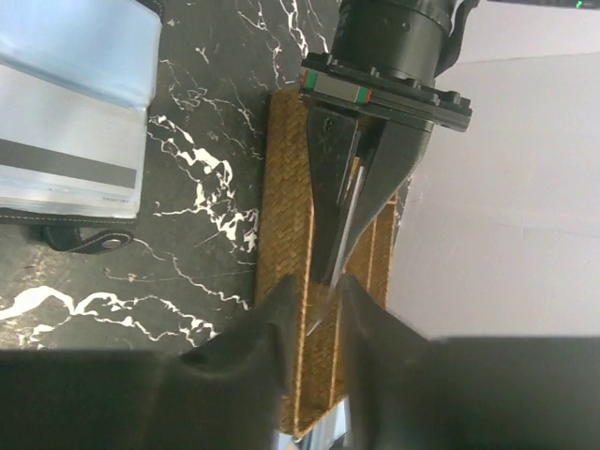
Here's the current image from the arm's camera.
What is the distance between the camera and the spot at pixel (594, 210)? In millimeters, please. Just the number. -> 676
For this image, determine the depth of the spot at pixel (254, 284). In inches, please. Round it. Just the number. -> 17
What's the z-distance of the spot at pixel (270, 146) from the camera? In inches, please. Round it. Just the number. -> 16
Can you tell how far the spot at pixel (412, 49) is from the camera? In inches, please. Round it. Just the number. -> 8
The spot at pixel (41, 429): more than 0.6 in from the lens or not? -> yes
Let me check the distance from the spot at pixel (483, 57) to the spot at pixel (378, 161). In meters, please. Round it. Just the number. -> 0.90
